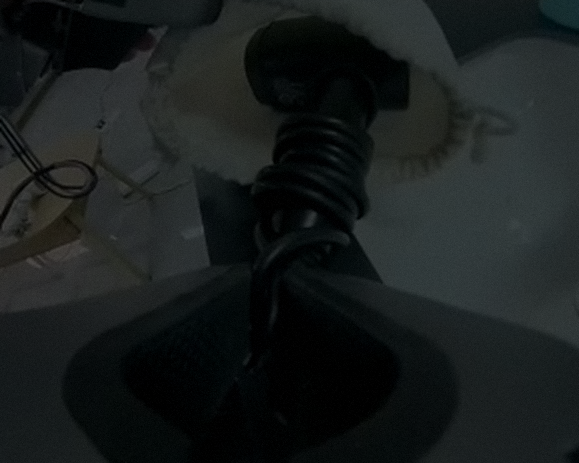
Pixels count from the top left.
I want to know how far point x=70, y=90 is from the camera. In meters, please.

2.464 m

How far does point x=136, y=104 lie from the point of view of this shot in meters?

1.871 m

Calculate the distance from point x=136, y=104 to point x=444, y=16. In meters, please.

2.164 m

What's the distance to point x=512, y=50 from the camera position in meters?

0.215 m

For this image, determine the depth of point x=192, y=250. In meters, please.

1.173 m

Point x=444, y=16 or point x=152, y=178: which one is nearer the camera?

point x=444, y=16

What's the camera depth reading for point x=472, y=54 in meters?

0.217 m

